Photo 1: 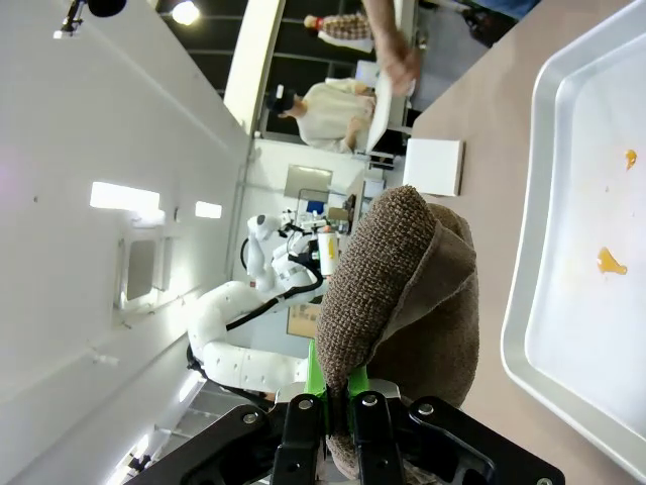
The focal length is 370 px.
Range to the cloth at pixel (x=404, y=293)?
0.4 feet
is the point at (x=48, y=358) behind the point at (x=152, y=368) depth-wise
no
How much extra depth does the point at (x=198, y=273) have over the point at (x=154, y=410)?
3.5 feet
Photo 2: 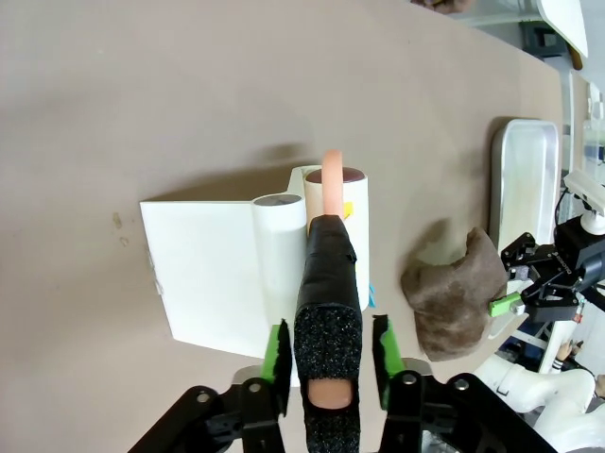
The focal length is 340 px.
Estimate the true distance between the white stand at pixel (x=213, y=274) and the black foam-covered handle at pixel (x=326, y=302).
0.4 feet
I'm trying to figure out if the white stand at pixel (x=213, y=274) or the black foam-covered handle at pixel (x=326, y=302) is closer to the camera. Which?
the black foam-covered handle
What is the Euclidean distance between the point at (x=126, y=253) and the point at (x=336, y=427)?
0.6 feet
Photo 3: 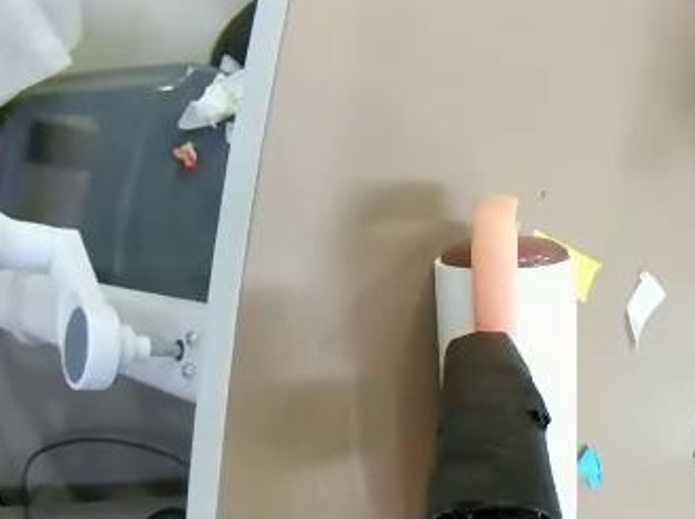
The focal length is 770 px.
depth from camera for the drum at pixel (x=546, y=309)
0.7 feet
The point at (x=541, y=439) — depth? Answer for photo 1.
1.0 feet
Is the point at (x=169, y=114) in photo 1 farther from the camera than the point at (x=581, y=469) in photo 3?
yes
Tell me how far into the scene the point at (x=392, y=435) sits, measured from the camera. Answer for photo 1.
0.3 feet
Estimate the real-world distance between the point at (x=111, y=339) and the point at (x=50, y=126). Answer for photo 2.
0.5 feet
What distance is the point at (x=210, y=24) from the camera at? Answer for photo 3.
3.8 feet
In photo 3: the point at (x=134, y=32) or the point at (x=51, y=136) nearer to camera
the point at (x=51, y=136)
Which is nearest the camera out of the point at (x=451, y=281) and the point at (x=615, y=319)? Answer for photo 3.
the point at (x=451, y=281)
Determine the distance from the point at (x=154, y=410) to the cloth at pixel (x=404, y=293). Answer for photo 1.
12.8 feet
